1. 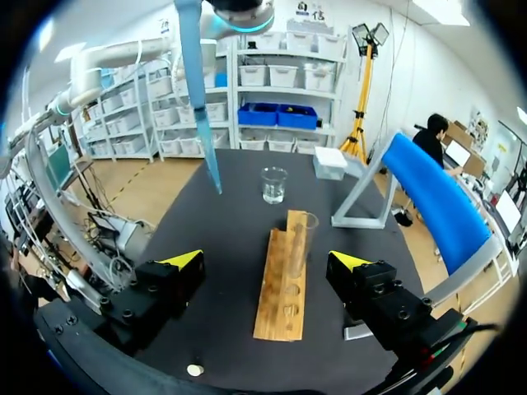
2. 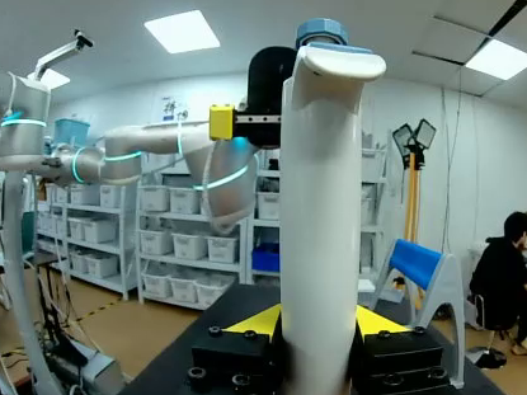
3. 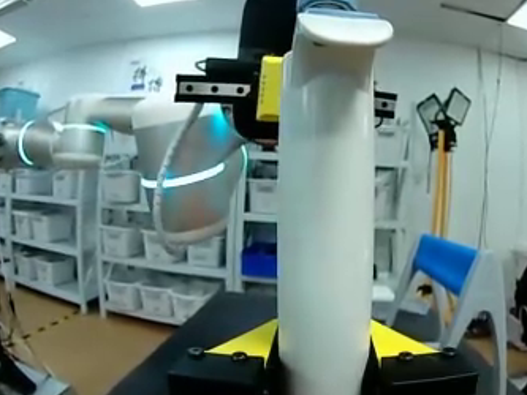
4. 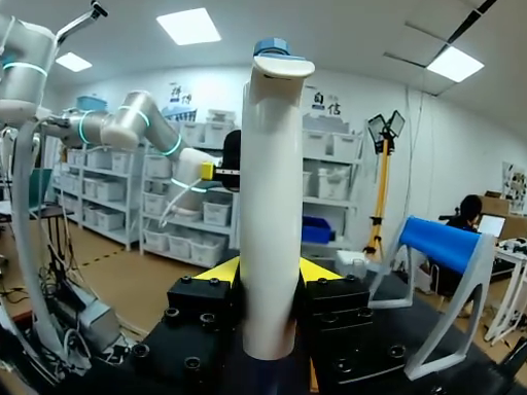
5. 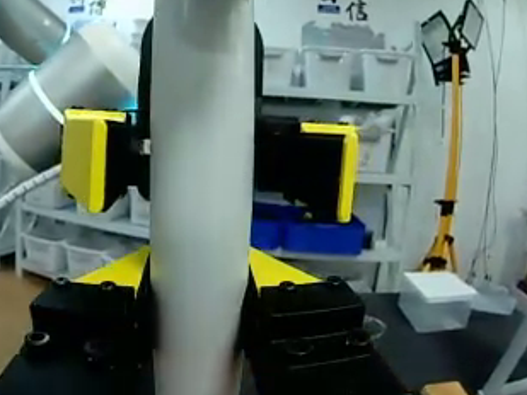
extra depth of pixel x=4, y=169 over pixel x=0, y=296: 0.38 m.
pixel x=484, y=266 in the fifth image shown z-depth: 2.33 m.
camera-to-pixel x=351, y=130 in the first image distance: 2.15 m.
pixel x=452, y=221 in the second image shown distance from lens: 2.38 m.
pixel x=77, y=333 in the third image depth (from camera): 2.11 m.
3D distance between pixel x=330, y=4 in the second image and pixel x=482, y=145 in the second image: 2.36 m.
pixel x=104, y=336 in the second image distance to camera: 1.70 m.
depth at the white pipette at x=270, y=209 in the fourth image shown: 0.08 m.
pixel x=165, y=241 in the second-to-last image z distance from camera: 2.23 m.
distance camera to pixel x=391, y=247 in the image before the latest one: 0.48 m.
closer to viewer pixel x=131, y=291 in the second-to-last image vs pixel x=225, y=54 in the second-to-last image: Pixel x=131, y=291 in the second-to-last image.
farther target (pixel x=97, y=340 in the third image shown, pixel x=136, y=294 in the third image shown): Pixel x=136, y=294 in the third image shown.
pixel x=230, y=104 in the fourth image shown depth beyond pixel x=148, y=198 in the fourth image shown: 0.38 m.
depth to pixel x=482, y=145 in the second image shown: 2.35 m.
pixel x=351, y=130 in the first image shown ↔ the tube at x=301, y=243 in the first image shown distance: 2.45 m.
